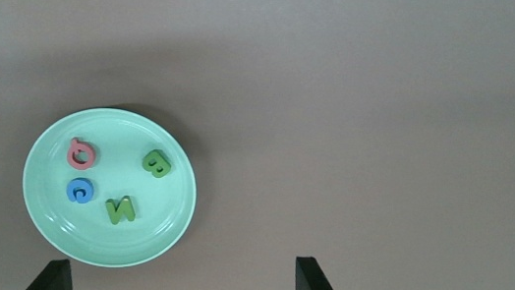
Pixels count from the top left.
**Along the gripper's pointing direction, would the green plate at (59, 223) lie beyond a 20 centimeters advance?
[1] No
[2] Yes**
2

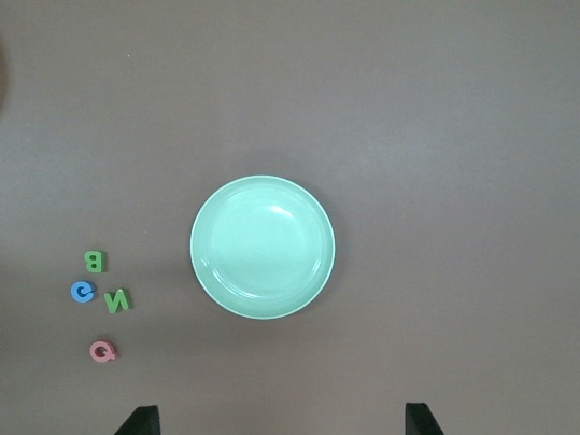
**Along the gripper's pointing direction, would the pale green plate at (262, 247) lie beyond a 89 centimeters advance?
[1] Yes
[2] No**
2

